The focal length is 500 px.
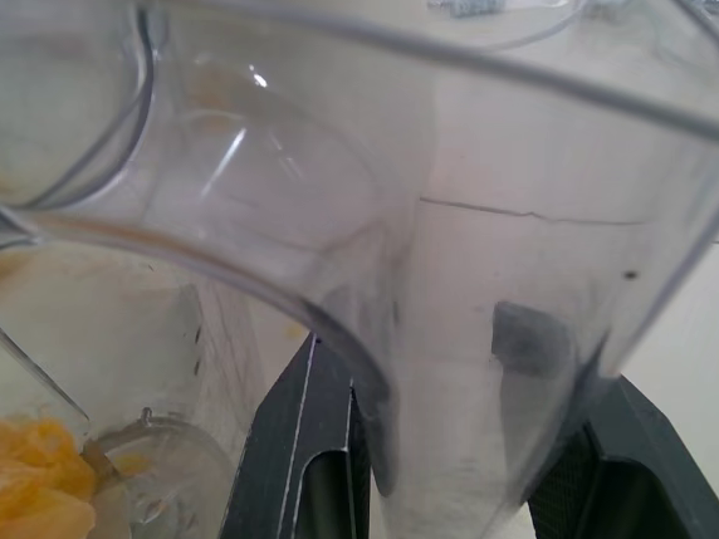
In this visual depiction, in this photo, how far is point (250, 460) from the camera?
0.060 meters

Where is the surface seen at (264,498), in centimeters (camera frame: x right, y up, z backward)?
(-1.1, -2.7, -5.7)

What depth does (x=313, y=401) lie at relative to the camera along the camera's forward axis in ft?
0.220

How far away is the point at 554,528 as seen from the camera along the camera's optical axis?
0.068 metres

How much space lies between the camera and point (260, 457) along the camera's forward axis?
6.0cm

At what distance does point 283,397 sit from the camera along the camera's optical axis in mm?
67

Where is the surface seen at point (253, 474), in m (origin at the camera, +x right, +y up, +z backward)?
(-0.013, -0.025, -0.058)

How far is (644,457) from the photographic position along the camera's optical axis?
0.062 m

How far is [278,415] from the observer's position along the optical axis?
65mm

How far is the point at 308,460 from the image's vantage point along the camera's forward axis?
0.197 feet

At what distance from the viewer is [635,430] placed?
0.065 metres

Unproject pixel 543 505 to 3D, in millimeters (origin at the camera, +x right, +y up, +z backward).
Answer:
(27, -34, -70)
